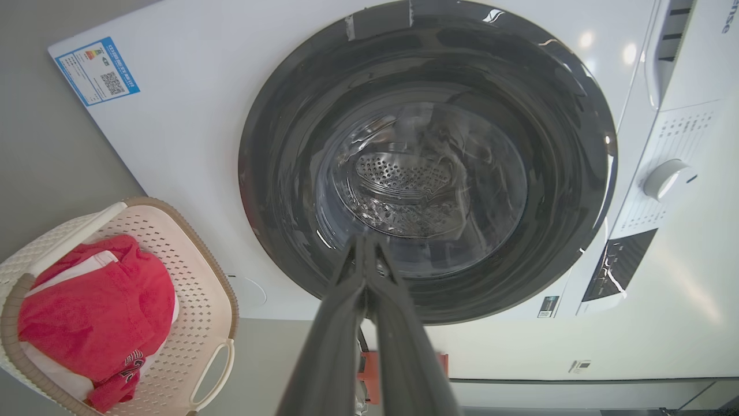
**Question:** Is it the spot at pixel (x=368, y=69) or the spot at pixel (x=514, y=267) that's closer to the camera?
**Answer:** the spot at pixel (x=368, y=69)

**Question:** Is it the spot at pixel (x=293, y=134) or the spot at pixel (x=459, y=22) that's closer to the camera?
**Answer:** the spot at pixel (x=459, y=22)

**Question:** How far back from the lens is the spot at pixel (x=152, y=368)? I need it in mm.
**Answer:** about 444 millimeters

